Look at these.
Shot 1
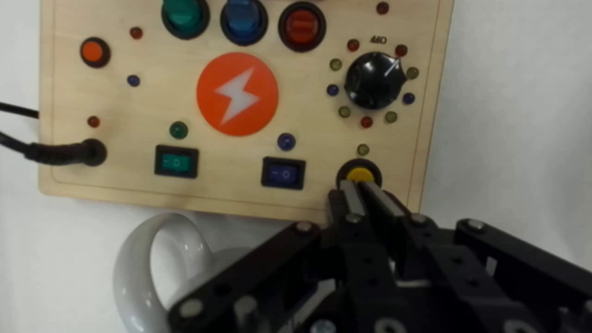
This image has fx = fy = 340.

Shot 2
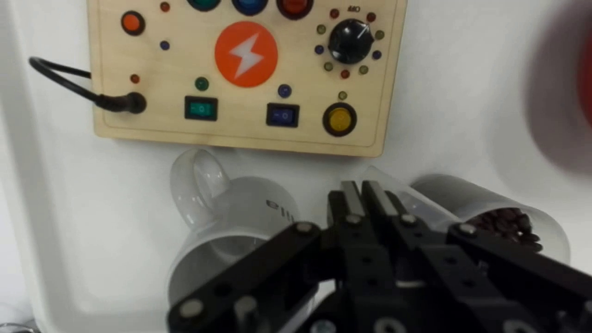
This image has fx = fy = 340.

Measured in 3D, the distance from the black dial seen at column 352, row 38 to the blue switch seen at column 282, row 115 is 6.4 centimeters.
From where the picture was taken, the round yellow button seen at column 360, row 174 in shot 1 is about 16.8 centimeters away.
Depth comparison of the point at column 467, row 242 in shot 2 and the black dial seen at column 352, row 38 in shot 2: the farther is the black dial seen at column 352, row 38 in shot 2.
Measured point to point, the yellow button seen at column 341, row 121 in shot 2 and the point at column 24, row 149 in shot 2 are 22.8 centimeters apart.
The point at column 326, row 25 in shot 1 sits 15.9 centimeters from the camera.
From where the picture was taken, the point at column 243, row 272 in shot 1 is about 9.7 centimeters away.
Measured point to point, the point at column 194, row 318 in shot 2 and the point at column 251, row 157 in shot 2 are 18.5 centimeters apart.
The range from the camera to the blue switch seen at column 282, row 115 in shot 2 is 22.3 centimeters.
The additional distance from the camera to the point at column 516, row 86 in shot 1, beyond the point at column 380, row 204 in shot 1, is 4.3 centimeters.
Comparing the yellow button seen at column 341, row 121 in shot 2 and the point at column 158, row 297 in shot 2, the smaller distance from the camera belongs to the yellow button seen at column 341, row 121 in shot 2.
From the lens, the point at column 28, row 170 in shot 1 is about 20.0 centimeters away.
